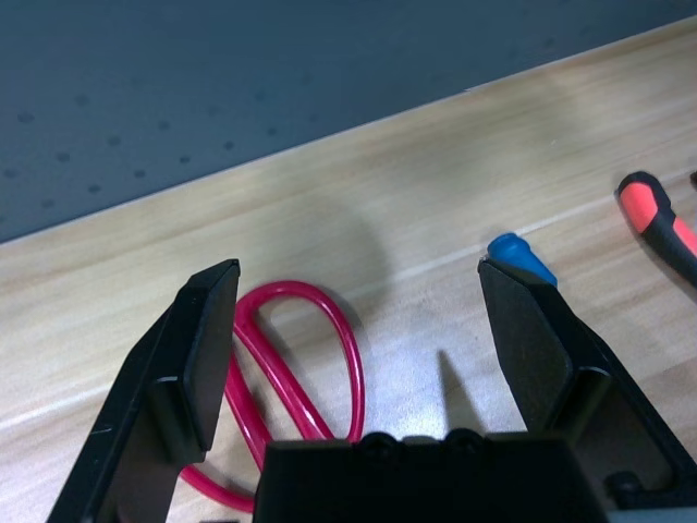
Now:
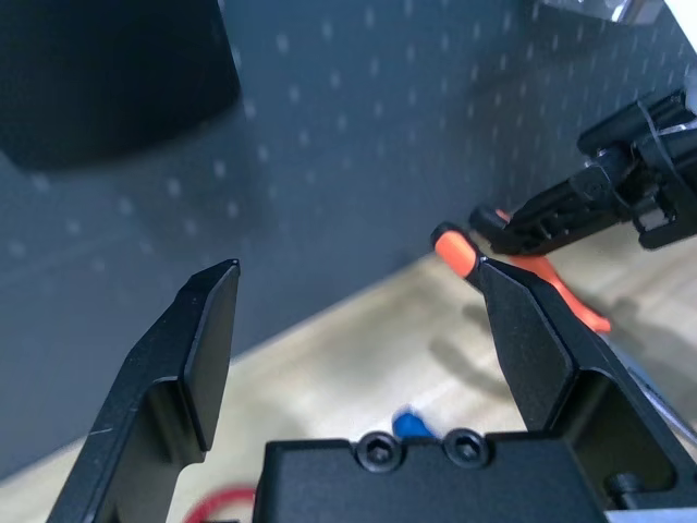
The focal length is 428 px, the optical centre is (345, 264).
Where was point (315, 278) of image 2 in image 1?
[416, 47]
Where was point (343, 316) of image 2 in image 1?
[434, 114]
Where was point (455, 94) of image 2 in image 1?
out of view
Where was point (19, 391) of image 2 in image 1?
[28, 130]
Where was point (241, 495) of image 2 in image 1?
[297, 297]
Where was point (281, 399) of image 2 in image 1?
[349, 200]
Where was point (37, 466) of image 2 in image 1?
[63, 232]
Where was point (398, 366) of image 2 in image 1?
[498, 184]
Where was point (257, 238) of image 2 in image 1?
out of view
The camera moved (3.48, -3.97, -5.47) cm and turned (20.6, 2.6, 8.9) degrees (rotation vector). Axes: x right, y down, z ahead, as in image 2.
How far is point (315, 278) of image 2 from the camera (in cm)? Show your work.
Match in image 1: (416, 47)
Lens distortion: small
Corrected for the turn = (416, 47) rotated by (-20.6, -2.6, -8.9) degrees = (370, 211)
Shift in y = 211 - 278 = -67 px
Pixels from centre = 211 - 264 = -53 px
Depth = (focal length * move down - pixels from centre * move ahead) / shift = (428 * (-3.97) - (-53) * (-5.47)) / (-67) = (-1699.16 - 289.91) / (-67) = -1989.07 / (-67) = 29.7 cm
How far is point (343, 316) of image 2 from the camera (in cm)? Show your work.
Match in image 1: (434, 114)
Lens distortion: small
Corrected for the turn = (434, 114) rotated by (-20.6, -2.6, -8.9) degrees = (398, 264)
Shift in x = 398 - 343 = 55 px
Pixels from centre = 398 - 345 = 53 px
Depth = (focal length * move right - pixels from centre * move ahead) / shift = (428 * 3.48 - 53 * (-5.47)) / 55 = (1489.44 - (-289.91)) / 55 = 1779.35 / 55 = 32.4 cm
